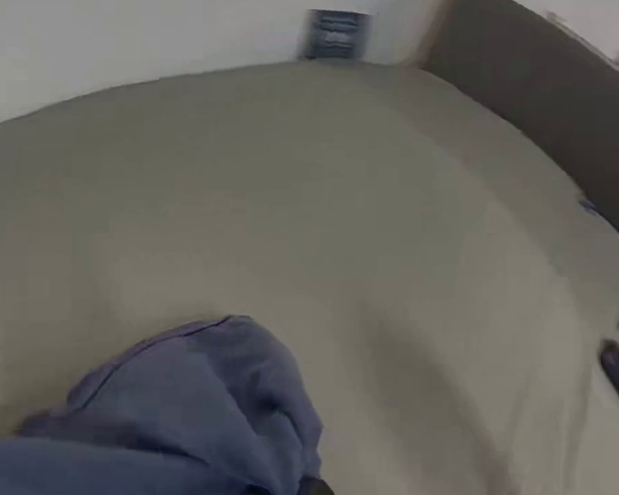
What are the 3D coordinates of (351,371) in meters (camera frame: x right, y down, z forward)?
(0.042, 0.122, 0.366)

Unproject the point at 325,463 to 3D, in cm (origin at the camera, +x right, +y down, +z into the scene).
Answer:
(1.5, 18.5, 29.7)

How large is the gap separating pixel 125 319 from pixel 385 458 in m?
0.28

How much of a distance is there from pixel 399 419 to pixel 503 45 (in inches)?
36.12

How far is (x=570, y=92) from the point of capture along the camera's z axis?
2.334 ft

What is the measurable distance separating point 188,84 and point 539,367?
751mm

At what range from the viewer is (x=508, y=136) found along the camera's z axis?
81.1 centimetres

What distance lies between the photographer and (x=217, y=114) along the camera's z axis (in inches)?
24.64

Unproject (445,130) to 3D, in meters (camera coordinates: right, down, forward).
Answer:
(0.281, -0.252, 0.768)

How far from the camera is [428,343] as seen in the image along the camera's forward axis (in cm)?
41.2

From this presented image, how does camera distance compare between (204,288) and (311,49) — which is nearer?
(204,288)

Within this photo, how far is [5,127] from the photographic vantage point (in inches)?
20.68

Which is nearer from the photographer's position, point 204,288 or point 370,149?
point 204,288

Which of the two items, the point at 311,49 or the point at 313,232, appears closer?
the point at 313,232

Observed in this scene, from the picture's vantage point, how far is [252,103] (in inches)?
26.44

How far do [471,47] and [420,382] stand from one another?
90.0 centimetres

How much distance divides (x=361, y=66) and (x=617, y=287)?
2.515 feet

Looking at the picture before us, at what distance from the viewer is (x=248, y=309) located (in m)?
0.39

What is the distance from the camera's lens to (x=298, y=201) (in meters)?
0.51

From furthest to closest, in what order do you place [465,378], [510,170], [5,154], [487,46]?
[487,46] > [510,170] > [5,154] > [465,378]

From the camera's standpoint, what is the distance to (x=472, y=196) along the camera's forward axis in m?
0.63

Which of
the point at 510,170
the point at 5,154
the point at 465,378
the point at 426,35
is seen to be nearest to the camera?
the point at 465,378

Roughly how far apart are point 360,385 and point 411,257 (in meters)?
0.20
